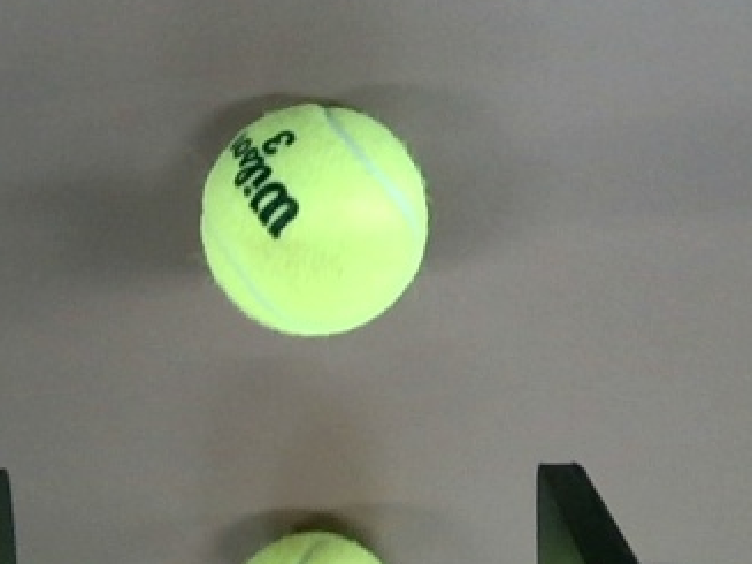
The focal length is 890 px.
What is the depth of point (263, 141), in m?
0.25
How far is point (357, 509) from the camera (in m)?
0.34
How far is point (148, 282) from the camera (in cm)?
30.8
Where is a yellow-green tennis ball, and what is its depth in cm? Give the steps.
Position in the image: (316, 194)
Edge pixels: (313, 104), (313, 334)
Size in pixels = 334 − 104 = 230 px
Real size ≈ 6.5 cm
Depth = focal length × real size / size in pixels = 890 × 6.5 / 230 = 25.2 cm
